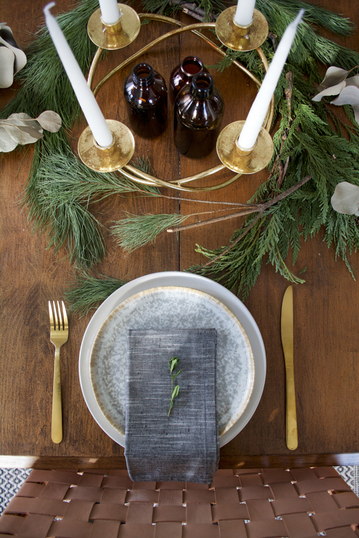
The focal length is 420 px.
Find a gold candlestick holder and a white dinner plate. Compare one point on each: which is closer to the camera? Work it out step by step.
Gold candlestick holder: pixel (125, 134), depth ≈ 53.9 cm
White dinner plate: pixel (165, 282), depth ≈ 63.8 cm
Comparison: 53.9 < 63.8
Answer: gold candlestick holder
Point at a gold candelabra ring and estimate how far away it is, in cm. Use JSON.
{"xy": [177, 31], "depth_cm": 66.3}
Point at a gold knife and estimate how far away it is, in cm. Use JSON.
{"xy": [289, 367], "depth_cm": 65.2}
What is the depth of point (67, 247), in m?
0.701
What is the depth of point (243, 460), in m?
0.644
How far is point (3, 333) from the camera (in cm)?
68.0
